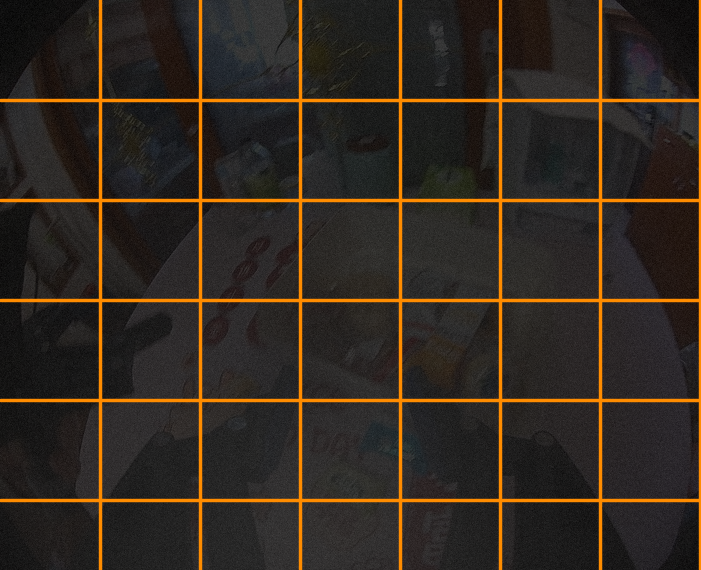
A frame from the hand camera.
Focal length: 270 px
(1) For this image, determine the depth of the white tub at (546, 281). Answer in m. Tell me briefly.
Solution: 0.276 meters from the camera.
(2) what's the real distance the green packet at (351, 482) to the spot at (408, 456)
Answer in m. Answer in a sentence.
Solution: That's roughly 0.064 meters.
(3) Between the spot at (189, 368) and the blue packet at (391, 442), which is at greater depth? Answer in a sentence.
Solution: The more distant is the spot at (189, 368).
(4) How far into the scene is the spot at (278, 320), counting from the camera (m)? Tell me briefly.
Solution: Somewhere near 0.332 meters.
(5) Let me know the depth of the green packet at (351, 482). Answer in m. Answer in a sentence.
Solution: It's 0.228 meters away.
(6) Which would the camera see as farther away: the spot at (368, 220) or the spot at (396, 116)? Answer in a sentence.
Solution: The spot at (396, 116) is the more distant one.
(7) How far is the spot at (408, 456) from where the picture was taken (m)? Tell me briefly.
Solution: Maybe 0.234 meters.
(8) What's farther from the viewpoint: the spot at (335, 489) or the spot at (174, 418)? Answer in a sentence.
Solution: That's the spot at (174, 418).
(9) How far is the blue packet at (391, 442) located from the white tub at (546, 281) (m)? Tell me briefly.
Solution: ~0.270 meters
